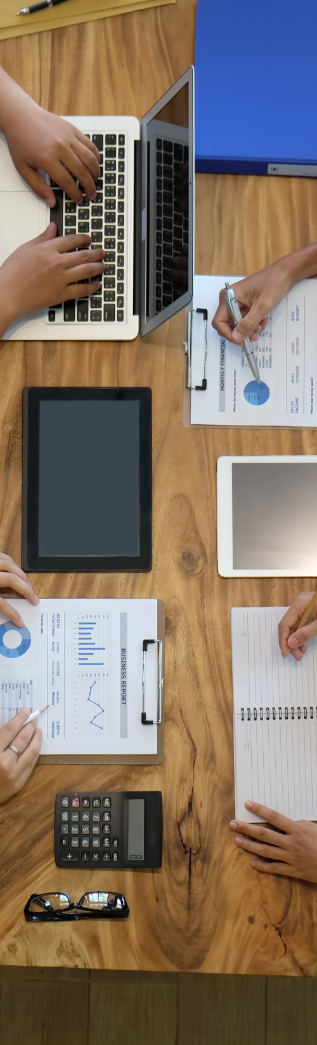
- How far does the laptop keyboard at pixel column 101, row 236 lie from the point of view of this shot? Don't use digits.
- One hundred forty-one centimetres
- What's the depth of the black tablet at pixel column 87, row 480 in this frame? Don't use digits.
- One hundred thirty-six centimetres
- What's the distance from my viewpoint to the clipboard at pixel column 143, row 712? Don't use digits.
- One hundred thirty-four centimetres
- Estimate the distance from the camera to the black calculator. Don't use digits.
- One hundred thirty-two centimetres
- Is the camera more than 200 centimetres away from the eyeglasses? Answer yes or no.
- No
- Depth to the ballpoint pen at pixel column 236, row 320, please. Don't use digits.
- One hundred thirty-eight centimetres
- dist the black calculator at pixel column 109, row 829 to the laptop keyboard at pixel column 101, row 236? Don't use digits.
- Eighty-four centimetres
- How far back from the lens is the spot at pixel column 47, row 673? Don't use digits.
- One hundred thirty-six centimetres
